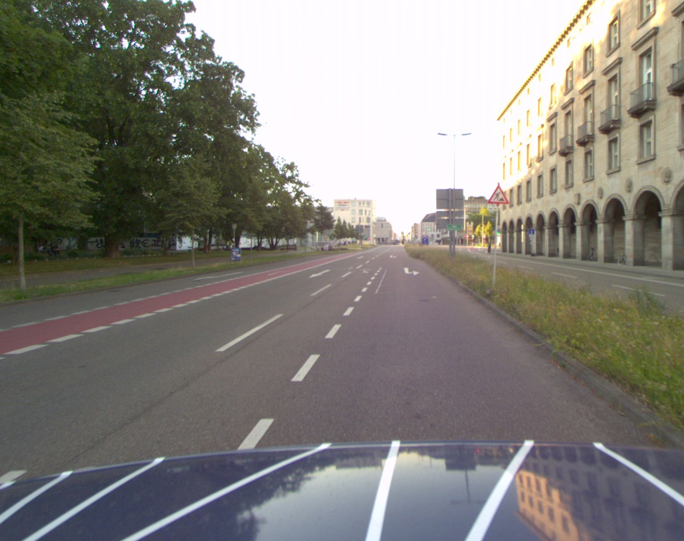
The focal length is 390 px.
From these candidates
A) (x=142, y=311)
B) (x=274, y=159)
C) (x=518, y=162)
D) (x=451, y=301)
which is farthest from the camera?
(x=274, y=159)

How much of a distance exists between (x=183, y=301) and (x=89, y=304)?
9.16 feet

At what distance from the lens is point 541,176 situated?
3882 cm

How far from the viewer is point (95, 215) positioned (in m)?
30.7

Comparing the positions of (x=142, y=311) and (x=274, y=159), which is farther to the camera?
(x=274, y=159)

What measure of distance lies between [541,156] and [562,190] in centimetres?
764

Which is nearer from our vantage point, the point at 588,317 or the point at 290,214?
the point at 588,317

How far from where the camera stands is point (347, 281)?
16.7 m

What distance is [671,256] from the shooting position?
1898 centimetres

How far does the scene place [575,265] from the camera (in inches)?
1038

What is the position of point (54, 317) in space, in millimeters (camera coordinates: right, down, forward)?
(-6993, 1112, 10995)

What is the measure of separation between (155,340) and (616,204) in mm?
29220

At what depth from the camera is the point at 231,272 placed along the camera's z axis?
82.4 ft

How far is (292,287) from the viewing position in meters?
15.3

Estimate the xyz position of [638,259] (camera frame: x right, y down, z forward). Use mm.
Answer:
(18688, -642, 22367)

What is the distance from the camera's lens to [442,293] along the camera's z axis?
1202 centimetres

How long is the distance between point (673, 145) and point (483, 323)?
20.0 m

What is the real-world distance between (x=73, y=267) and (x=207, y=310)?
55.7 ft

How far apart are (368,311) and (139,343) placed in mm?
4622

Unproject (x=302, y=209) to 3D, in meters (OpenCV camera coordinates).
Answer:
(-4.61, -7.88, 51.37)

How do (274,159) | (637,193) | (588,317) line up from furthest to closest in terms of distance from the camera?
1. (274,159)
2. (637,193)
3. (588,317)

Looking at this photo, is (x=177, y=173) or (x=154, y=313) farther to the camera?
(x=177, y=173)

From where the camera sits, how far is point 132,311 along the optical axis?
1131 cm
